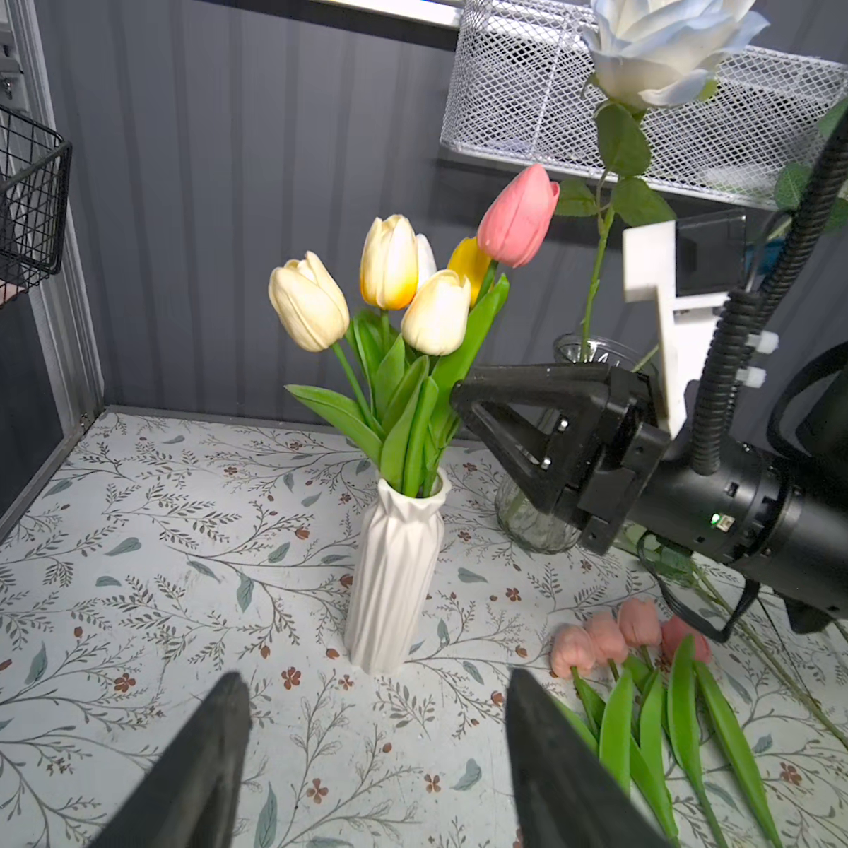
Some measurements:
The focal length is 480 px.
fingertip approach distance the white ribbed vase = 19 centimetres
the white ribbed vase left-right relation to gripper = right
